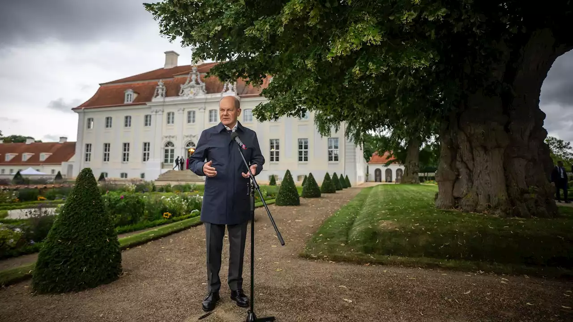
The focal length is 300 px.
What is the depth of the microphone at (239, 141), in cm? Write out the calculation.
Edges: (233, 131), (245, 149)
Actual size parallel to the image plane ≈ 20.4 cm
Apparent size = √((245 - 233)² + (149 - 131)²) = 22 px
Distance from the camera = focal length · actual size / apparent size = 300 · 20.4 / 22 = 278.2 cm
